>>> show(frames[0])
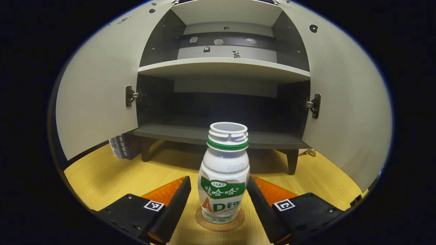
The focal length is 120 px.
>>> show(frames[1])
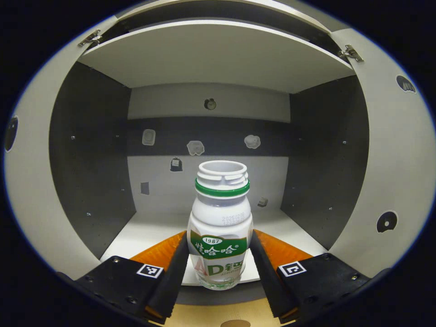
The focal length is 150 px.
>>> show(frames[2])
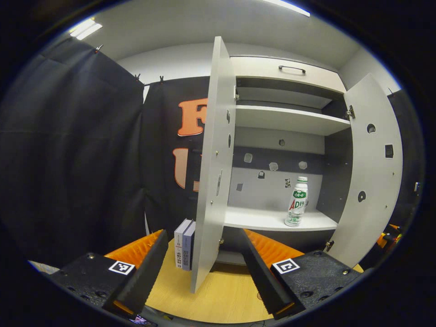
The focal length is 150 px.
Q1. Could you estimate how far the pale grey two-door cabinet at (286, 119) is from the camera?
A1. 20.5 inches

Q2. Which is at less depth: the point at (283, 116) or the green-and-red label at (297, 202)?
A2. The green-and-red label at (297, 202)

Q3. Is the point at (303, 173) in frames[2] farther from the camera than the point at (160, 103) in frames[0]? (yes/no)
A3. Yes

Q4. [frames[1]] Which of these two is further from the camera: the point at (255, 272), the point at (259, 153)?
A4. The point at (259, 153)

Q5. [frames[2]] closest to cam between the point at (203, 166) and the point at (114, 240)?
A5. The point at (203, 166)

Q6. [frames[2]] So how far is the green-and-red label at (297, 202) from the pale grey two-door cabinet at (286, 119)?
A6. 14.3 inches

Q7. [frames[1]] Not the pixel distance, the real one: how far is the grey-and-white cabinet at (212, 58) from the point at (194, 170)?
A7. 12.8 inches

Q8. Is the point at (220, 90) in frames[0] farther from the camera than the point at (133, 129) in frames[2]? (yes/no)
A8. No

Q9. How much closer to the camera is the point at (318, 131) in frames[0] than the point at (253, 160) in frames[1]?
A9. 9.8 inches

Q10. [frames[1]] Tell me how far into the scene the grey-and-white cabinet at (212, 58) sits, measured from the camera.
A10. 8.6 inches

